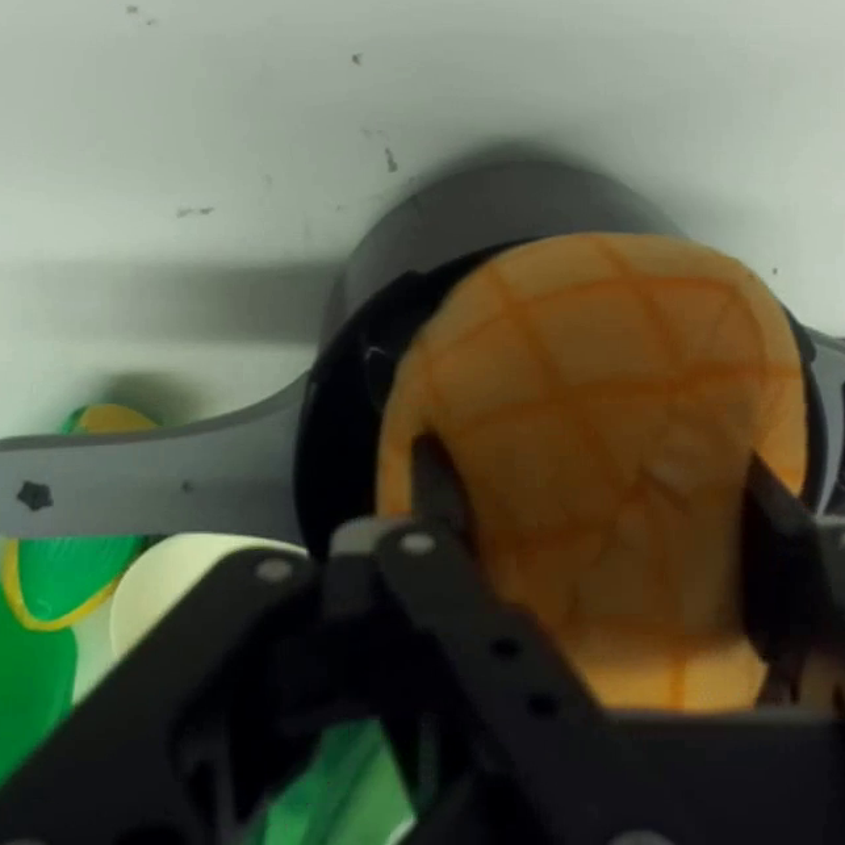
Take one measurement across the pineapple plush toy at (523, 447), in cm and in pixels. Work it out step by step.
Real span ≈ 5.8 cm
Endpoints: (384, 418), (743, 494)
Span in pixels = √((743 - 384)² + (494 - 418)²) = 367 px
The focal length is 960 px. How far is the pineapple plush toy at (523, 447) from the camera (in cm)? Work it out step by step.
Depth = focal length × real span / span in pixels = 960 × 5.8 / 367 = 15.2 cm
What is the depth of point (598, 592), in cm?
14.2
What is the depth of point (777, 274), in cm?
27.4
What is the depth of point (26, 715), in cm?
29.2
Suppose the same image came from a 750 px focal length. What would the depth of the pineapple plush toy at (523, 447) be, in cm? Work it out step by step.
Depth = focal length × real span / span in pixels = 750 × 5.8 / 367 = 11.9 cm
